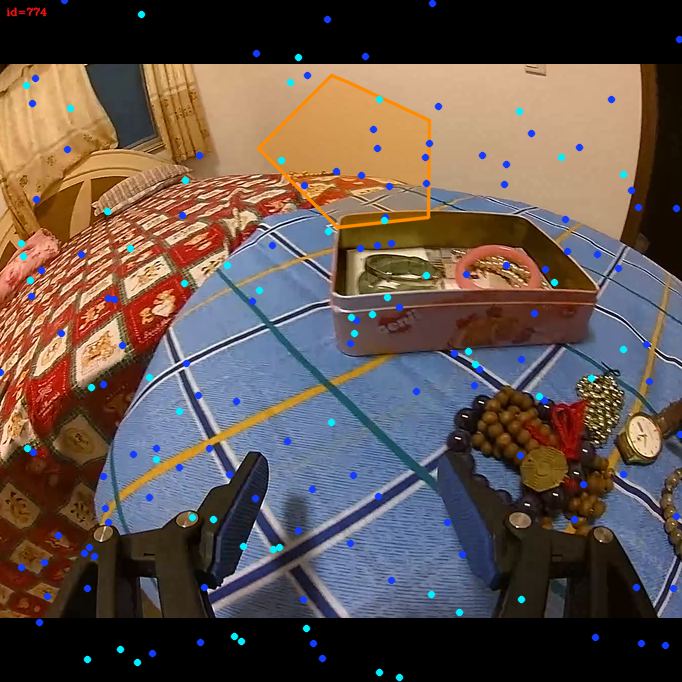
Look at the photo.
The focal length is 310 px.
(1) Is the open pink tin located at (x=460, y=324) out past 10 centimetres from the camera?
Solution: yep
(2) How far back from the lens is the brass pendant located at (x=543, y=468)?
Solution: 10.8 centimetres
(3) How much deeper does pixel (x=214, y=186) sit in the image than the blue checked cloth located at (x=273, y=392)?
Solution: 71.1 centimetres
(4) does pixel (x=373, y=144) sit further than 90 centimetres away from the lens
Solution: yep
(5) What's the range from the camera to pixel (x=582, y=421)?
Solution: 11.5 centimetres
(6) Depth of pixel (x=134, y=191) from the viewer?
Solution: 132.5 centimetres
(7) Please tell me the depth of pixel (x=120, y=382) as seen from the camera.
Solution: 29.5 centimetres
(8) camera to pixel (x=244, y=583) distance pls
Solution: 9.8 centimetres
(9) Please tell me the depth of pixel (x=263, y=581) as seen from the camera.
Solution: 9.9 centimetres
